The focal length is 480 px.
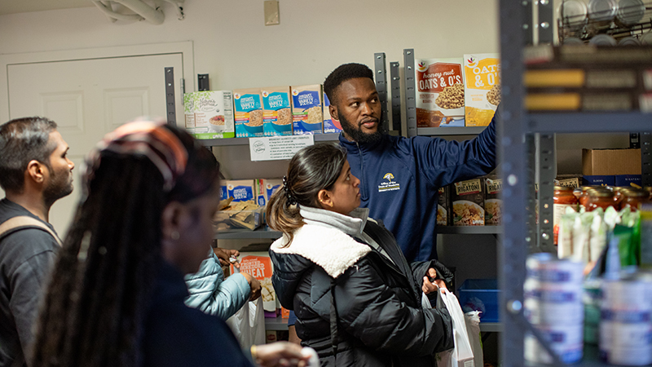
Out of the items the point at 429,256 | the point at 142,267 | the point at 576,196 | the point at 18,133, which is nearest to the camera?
the point at 142,267

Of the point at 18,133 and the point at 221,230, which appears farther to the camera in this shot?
the point at 221,230

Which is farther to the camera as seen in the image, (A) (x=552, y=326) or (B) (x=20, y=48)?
(B) (x=20, y=48)

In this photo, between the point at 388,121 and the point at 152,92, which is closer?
the point at 388,121

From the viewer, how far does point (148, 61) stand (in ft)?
11.1

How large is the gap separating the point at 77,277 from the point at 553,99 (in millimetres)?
842

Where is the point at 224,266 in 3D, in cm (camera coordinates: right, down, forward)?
(-56, 46, 265)

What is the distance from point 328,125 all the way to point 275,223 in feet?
3.37

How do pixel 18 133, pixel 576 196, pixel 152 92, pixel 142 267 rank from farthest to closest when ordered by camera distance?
1. pixel 152 92
2. pixel 18 133
3. pixel 576 196
4. pixel 142 267

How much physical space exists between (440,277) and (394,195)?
51cm

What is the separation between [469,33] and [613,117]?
2470 millimetres

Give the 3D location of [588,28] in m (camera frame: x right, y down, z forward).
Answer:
(0.64, -0.38, 1.17)

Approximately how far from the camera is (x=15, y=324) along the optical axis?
55.4 inches

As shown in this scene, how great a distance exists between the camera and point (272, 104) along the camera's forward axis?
275 centimetres

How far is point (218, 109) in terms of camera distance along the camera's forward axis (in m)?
2.79

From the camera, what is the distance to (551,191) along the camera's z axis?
1241 mm

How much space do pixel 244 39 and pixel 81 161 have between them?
4.88ft

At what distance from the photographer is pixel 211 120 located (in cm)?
279

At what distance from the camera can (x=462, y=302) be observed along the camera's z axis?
261cm

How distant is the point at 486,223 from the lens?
2656mm

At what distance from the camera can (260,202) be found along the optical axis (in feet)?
9.62

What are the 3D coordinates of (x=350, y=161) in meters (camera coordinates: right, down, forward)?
(0.13, -0.12, 2.58)

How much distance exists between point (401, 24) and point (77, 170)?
2515 millimetres
